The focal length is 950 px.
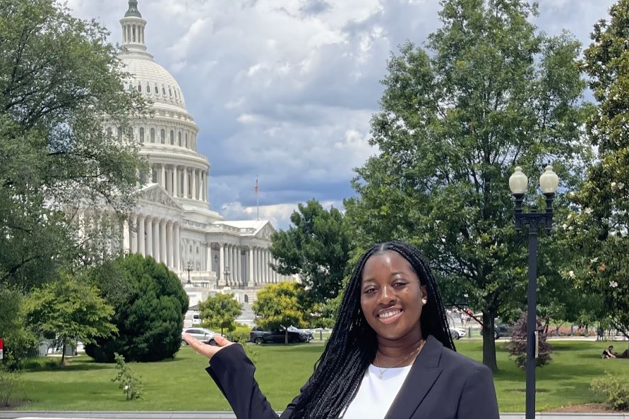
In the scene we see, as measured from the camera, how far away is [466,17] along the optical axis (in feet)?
111

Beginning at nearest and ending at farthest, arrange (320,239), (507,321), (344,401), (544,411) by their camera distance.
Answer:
(344,401) < (544,411) < (507,321) < (320,239)

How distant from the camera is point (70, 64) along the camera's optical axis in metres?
29.7

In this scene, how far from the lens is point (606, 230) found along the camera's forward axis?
85.3 feet

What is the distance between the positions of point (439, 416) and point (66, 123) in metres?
30.2

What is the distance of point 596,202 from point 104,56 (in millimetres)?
16061

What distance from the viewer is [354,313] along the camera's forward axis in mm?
3146

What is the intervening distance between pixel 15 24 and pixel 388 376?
27.8m

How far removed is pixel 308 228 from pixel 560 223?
47.2 m

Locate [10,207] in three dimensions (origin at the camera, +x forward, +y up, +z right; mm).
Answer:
(27776, 67, -8865)

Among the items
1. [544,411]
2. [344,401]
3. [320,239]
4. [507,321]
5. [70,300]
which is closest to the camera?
[344,401]

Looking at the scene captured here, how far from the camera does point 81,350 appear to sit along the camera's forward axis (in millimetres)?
63530

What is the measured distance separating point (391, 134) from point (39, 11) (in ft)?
41.1

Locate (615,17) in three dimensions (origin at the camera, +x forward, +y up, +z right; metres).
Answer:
(26.38, 5.28, 8.27)

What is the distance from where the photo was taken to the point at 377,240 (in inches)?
1291

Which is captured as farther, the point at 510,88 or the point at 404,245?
the point at 510,88

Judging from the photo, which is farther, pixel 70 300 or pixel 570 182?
pixel 70 300

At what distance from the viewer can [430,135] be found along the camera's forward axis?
3207cm

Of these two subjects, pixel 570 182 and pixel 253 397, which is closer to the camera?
pixel 253 397

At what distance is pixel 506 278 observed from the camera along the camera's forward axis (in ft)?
101

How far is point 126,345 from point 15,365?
9440 millimetres

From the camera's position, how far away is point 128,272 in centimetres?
4935

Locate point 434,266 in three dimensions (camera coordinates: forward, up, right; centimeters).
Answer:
(3281, -200, 416)
